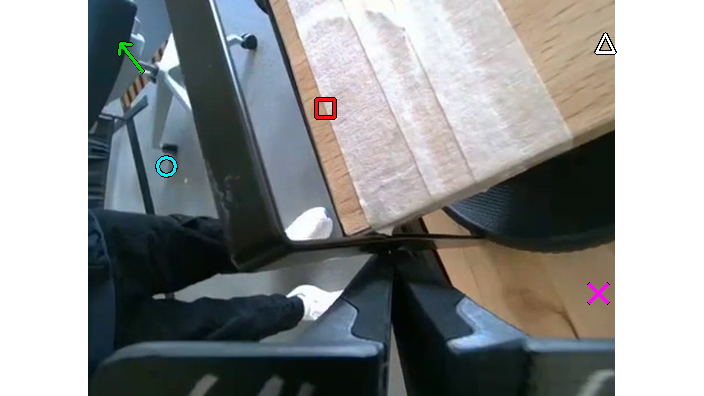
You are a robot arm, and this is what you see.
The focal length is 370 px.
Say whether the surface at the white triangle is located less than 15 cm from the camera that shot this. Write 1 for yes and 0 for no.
1
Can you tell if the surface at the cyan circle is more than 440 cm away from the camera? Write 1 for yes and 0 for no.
0
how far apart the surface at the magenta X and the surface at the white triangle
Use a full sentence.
distance from the surface at the magenta X to the surface at the white triangle is roughly 15.6 cm
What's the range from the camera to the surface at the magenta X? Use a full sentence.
The surface at the magenta X has a depth from the camera of 18.5 cm.
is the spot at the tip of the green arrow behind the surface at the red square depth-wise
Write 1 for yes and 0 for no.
1
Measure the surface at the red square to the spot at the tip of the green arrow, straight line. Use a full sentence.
The straight-line distance between the surface at the red square and the spot at the tip of the green arrow is 134.6 cm.
